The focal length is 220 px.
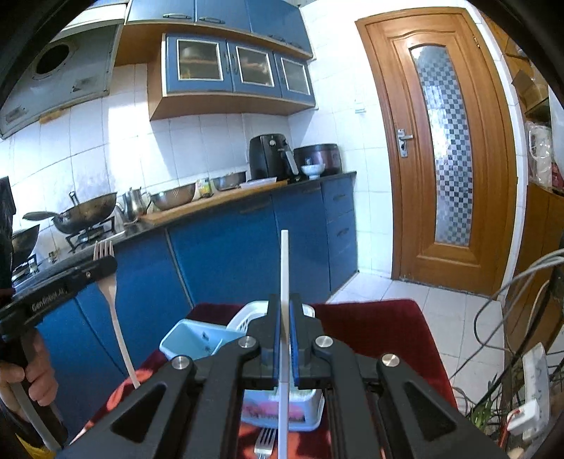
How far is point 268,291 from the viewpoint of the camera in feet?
3.265

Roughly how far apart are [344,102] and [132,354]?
181.7 centimetres

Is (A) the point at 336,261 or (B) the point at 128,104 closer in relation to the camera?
(B) the point at 128,104

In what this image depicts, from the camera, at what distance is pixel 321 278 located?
130.2 cm

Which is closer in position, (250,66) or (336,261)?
(250,66)

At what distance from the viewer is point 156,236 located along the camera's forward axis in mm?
604

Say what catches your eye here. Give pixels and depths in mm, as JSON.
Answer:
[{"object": "white fork", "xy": [110, 293], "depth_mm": 161}, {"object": "red cloth", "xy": [381, 328], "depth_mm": 373}]

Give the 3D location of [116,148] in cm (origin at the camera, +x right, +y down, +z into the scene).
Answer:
(-85.9, -50.0, 79.3)

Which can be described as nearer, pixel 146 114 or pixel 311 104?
pixel 146 114

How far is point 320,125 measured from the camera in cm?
144.1

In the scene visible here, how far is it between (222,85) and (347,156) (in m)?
0.962

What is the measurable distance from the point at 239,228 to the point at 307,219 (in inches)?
16.76

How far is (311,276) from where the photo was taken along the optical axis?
122.4 centimetres

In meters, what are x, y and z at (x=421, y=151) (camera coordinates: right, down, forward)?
(0.844, -0.567, 1.028)

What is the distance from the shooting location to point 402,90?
0.926 metres

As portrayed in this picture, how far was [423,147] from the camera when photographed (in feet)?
3.305

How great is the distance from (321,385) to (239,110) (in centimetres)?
151.4

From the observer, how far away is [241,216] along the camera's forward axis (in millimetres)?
831
